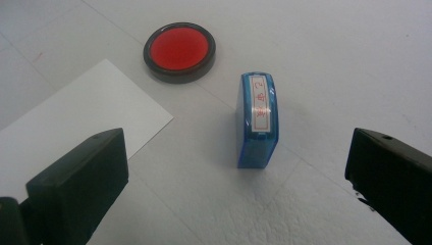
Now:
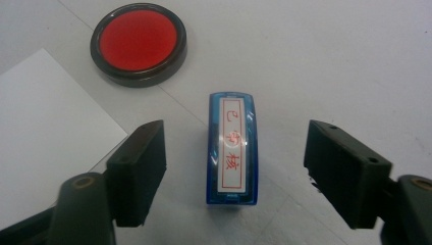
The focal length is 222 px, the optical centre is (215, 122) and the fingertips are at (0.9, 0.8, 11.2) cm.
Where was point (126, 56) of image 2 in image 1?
[171, 60]
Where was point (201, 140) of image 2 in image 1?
[230, 120]
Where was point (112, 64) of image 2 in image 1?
[160, 66]
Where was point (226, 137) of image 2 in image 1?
[255, 97]
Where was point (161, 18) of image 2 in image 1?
[196, 33]
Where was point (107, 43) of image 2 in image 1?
[156, 50]
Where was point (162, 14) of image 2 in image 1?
[197, 30]
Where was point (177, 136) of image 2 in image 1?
[212, 117]
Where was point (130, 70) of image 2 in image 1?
[174, 70]
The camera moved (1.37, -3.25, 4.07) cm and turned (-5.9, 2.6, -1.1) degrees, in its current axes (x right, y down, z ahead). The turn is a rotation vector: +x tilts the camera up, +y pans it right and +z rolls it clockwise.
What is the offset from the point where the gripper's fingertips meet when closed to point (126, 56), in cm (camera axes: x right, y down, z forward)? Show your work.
In image 1: (171, 60)
Lens distortion: small
Corrected for the turn = (171, 60) rotated by (5.9, -2.6, 1.1) degrees = (160, 33)
Shift in x = 160 − 126 = 34 px
Pixels from centre = 160 − 215 = -55 px
Depth = (focal length × move right − pixels from centre × move ahead) / shift = (222 × 1.37 − (-55) × 4.07) / 34 = (304.14 − (-223.85)) / 34 = 527.99 / 34 = 15.5 cm
Right of the camera = (x − centre x) × depth / focal length = (126 − 215) × 15.5 / 222 = -6.2 cm
Down from the camera = (y − centre y) × depth / focal length = (56 − 122) × 15.5 / 222 = -4.6 cm
From the fingertips = (right, down, depth) − fingertips = (-6.2, -4.6, 15.5) − (0.9, 0.8, 11.2) = (-7.1, -5.4, 4.3) cm
Would the fingertips close on that exact spot? no
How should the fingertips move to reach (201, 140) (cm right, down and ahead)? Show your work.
In image 1: (230, 120)
Lens distortion: small
Corrected for the turn = (230, 120) rotated by (5.9, -2.6, 1.1) degrees = (220, 97)
Shift in y = 97 − 140 = -43 px
Pixels from centre = 97 − 122 = -25 px
Depth = (focal length × move down − pixels from centre × move ahead) / shift = (222 × (-3.25) − (-25) × 4.07) / (-43) = (-721.5 − (-101.75)) / (-43) = -619.75 / (-43) = 14.4 cm
Right of the camera = (x − centre x) × depth / focal length = (201 − 215) × 14.4 / 222 = -0.9 cm
Down from the camera = (y − centre y) × depth / focal length = (140 − 122) × 14.4 / 222 = 1.2 cm
From the fingertips = (right, down, depth) − fingertips = (-0.9, 1.2, 14.4) − (0.9, 0.8, 11.2) = (-1.8, 0.4, 3.2) cm
Would the fingertips close on that exact spot? no
